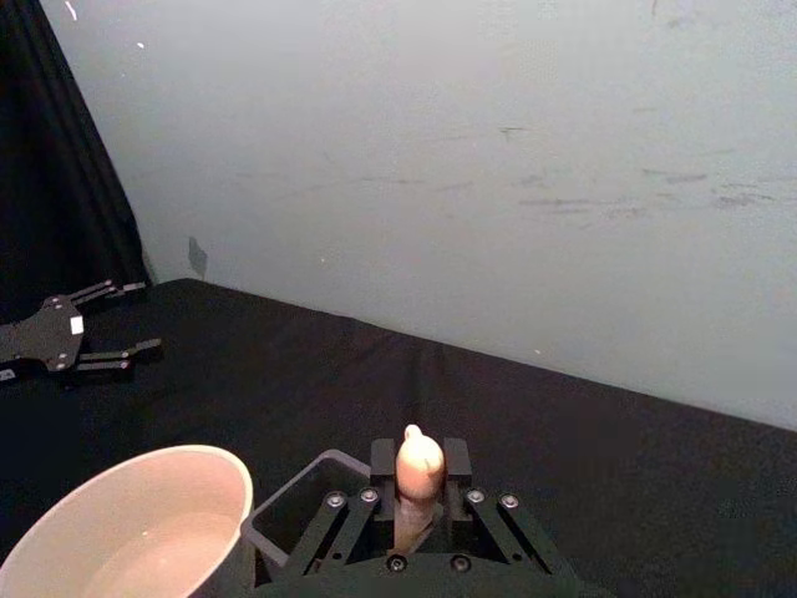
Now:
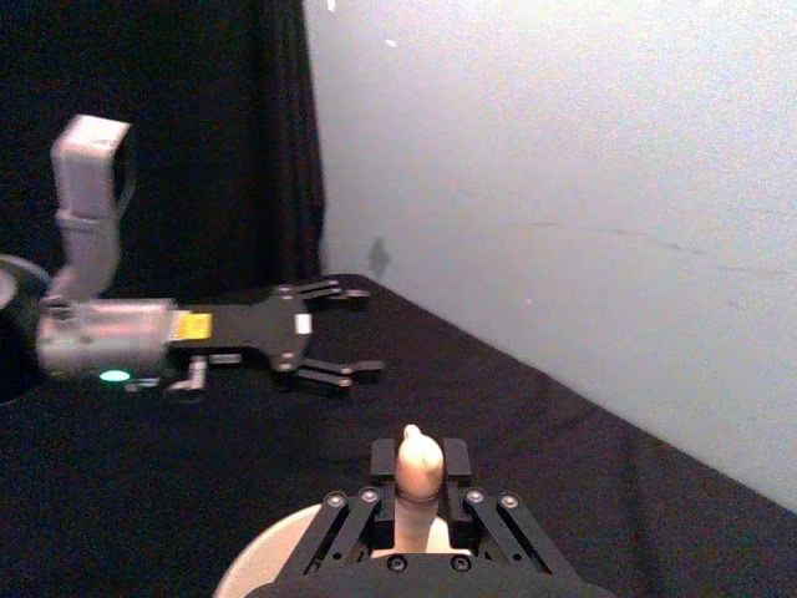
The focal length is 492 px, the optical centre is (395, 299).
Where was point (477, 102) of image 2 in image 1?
[229, 90]
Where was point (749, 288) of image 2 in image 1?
[456, 202]
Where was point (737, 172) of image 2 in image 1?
[422, 112]
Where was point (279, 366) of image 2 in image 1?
[56, 367]
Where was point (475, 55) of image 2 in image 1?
[214, 46]
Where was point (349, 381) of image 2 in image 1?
[130, 362]
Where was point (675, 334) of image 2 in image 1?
[425, 254]
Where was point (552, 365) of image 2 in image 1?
[355, 309]
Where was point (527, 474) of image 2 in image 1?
[328, 400]
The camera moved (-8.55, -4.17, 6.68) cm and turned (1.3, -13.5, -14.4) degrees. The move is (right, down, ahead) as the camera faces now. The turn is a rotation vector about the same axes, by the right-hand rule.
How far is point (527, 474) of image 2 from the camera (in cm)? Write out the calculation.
Same point in image 1: (328, 400)
Lens distortion: small
Corrected for the turn = (328, 400) rotated by (-1.3, 13.5, 14.4) degrees = (419, 405)
Shift in x = 419 - 527 = -108 px
Pixels from centre = 419 - 395 = 24 px
Depth = (focal length × move right - pixels from centre × move ahead) / shift = (492 × (-8.55) - 24 × 6.68) / (-108) = (-4206.6 - 160.32) / (-108) = -4366.92 / (-108) = 40.4 cm
